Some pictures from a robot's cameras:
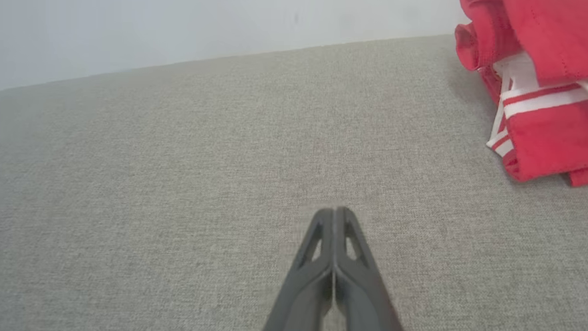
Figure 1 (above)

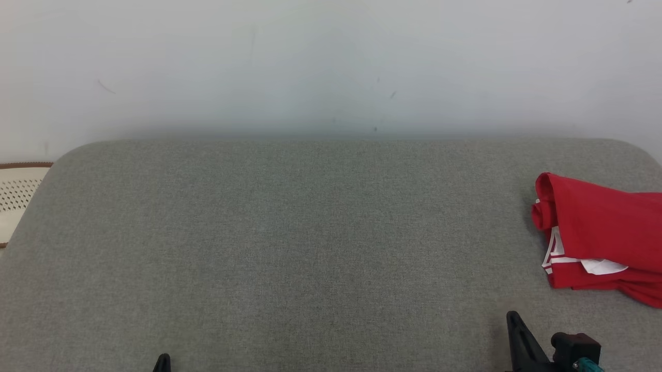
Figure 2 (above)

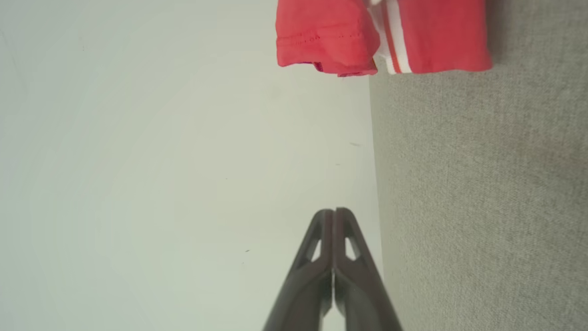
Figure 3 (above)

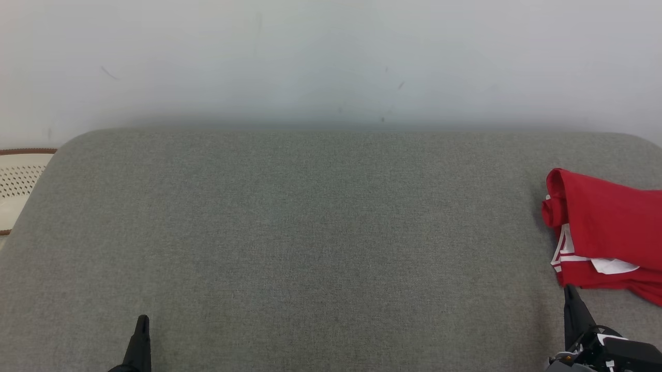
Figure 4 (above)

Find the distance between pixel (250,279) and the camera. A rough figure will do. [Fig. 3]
582 mm

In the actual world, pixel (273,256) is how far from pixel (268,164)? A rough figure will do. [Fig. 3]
163 mm

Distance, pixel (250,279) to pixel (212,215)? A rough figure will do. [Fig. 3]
133 mm

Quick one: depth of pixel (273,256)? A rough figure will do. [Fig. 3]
577 mm

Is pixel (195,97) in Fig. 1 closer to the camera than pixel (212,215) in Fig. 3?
yes

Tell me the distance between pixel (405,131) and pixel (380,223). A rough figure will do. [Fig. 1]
80 mm

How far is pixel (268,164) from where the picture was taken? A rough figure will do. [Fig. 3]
545 mm

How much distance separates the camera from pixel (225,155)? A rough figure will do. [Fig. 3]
542 mm

